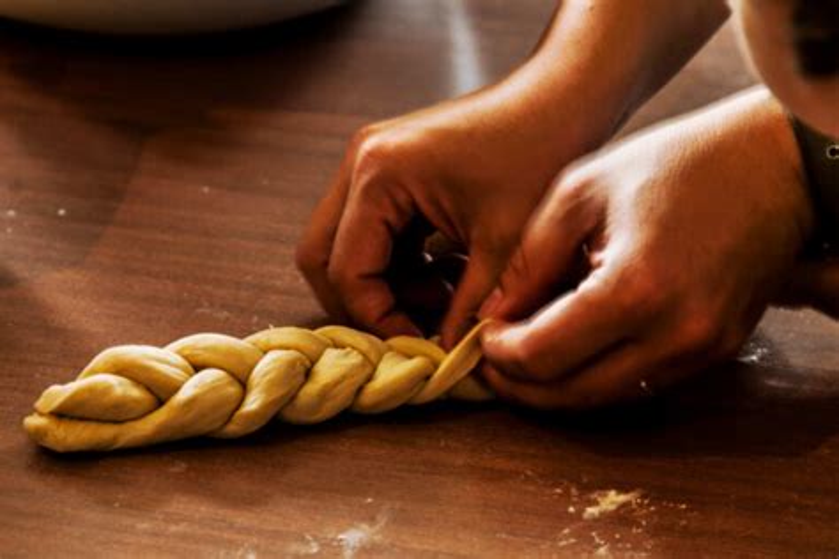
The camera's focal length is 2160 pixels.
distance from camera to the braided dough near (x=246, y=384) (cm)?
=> The depth is 94 centimeters.
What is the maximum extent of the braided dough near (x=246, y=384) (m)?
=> It measures roughly 0.20 meters.
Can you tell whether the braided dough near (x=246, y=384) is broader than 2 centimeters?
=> Yep
